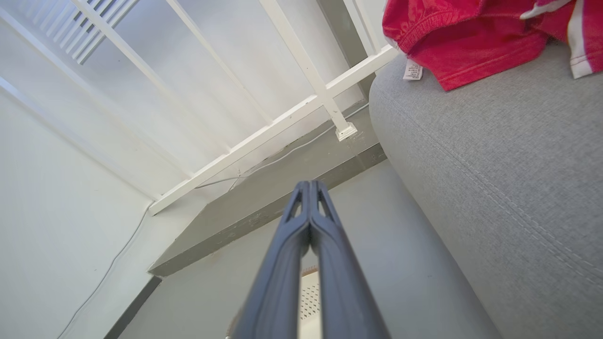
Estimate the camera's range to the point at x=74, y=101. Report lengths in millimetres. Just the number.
774
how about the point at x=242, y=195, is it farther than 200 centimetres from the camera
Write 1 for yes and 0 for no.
0
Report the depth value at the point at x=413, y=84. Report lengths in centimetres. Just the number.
34.3
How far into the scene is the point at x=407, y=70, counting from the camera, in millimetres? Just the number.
338
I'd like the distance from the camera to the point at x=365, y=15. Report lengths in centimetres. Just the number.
63.1
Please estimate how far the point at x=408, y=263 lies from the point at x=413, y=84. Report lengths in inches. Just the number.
14.5
